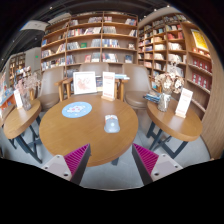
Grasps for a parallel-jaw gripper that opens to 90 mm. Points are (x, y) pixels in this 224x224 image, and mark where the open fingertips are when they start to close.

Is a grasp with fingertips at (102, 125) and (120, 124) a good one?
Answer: Yes

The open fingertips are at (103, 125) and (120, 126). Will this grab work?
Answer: Yes

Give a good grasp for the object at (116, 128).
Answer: [[103, 124], [119, 123]]

